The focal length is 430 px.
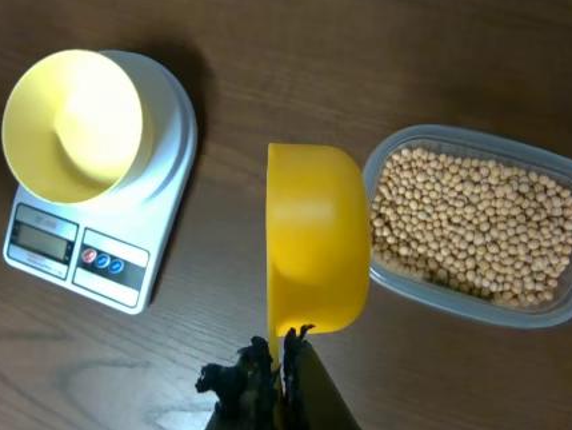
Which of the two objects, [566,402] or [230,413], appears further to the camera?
[566,402]

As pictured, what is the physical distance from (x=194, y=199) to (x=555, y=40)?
0.331m

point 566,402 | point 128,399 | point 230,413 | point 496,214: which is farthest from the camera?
point 128,399

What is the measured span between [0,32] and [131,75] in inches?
7.80

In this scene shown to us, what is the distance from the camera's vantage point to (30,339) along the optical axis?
40.6cm

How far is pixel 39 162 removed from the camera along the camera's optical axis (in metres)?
0.345

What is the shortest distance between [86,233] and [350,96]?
264 millimetres

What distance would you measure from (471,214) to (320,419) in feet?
0.925

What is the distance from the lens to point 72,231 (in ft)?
1.258

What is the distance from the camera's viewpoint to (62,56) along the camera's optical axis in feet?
1.060

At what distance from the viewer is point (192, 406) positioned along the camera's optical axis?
15.10 inches

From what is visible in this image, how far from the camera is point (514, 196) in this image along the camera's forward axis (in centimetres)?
30.3

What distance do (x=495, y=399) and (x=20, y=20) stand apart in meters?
0.562

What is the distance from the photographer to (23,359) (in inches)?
15.98

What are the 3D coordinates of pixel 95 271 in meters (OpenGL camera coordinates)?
(-0.173, -0.051, -0.382)

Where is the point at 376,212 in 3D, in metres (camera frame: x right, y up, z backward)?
(0.066, 0.001, -0.321)

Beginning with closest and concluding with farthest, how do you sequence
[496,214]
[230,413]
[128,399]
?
[230,413] < [496,214] < [128,399]

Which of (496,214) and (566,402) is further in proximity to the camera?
(566,402)

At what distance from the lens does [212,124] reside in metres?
0.394

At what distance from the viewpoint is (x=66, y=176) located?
35.6 centimetres

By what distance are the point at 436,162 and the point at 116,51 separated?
0.286 m

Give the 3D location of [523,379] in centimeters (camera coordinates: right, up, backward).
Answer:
(19.0, -13.3, -35.2)
